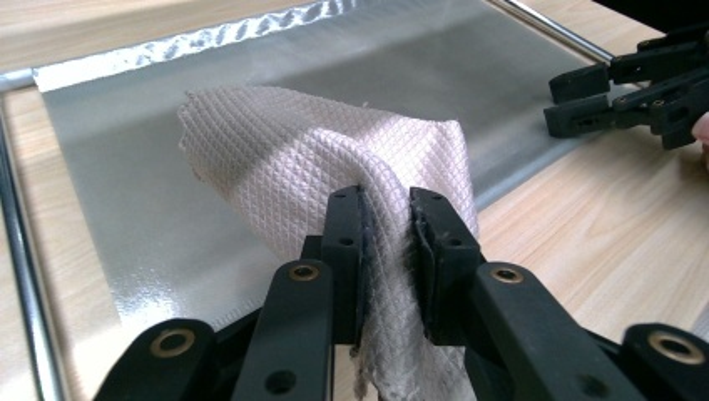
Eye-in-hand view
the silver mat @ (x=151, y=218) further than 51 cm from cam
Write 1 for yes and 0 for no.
0
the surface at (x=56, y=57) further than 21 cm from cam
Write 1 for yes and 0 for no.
1
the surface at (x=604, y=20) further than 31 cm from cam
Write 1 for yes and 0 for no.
1
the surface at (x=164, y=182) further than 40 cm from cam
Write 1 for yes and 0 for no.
0
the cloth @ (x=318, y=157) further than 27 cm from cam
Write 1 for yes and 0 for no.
0
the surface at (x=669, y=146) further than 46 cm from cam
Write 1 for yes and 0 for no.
0
